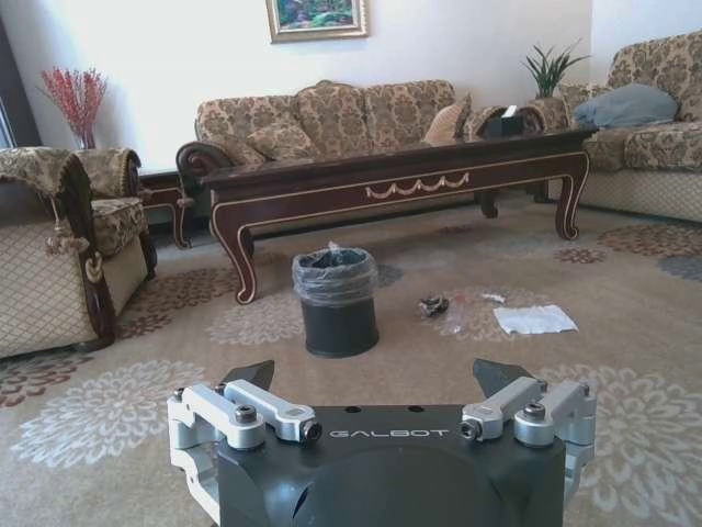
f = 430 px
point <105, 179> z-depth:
198 cm
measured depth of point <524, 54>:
388 cm
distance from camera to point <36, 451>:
97 cm
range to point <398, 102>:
342 cm
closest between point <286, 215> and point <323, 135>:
point <286, 215>
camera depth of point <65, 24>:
304 cm
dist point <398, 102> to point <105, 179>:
227 cm
